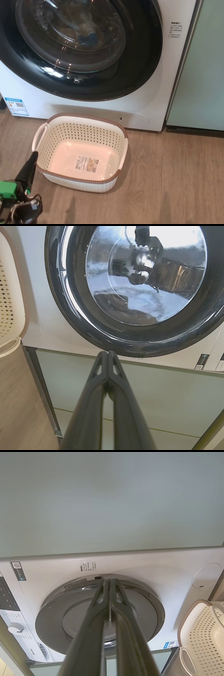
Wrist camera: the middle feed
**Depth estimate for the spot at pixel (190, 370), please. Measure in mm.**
It's about 528mm away.

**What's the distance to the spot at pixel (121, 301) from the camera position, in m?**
Its depth is about 0.447m.

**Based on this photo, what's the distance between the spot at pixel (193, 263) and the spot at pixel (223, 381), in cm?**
It comes to 40.3cm.

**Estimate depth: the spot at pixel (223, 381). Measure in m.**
0.521m, roughly.

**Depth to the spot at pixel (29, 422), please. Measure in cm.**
The depth is 77.1cm.

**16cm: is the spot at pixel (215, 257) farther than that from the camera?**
Yep.

